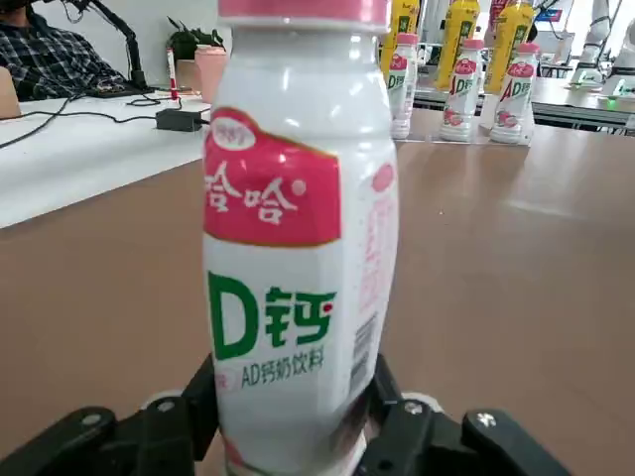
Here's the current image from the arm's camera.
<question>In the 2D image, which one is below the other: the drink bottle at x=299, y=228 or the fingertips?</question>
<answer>the fingertips</answer>
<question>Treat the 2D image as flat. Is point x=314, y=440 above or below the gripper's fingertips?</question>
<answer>below</answer>
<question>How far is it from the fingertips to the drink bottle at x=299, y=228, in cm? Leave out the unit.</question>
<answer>9.4</answer>
